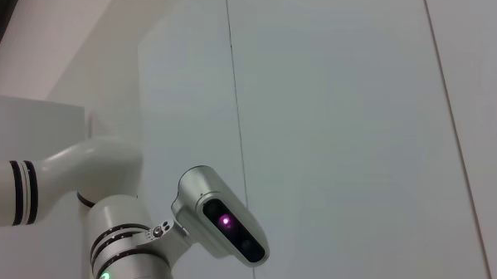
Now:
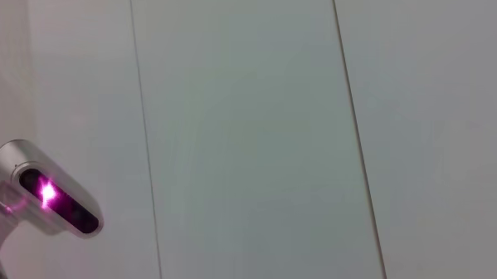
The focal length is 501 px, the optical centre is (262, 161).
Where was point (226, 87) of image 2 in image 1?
[330, 147]
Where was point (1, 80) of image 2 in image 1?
[117, 138]
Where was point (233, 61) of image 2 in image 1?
[338, 121]
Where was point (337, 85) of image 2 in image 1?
[450, 147]
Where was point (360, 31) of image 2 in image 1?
[474, 92]
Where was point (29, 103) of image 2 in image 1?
[142, 159]
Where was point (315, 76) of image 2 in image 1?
[426, 138]
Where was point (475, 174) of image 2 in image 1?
out of view
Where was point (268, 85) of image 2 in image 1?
[375, 145]
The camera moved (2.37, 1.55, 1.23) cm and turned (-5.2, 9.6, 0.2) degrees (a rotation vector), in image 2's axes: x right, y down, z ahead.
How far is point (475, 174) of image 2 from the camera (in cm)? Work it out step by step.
Match in image 1: out of view, so can't triangulate
Depth by eye ≈ 42.0 cm
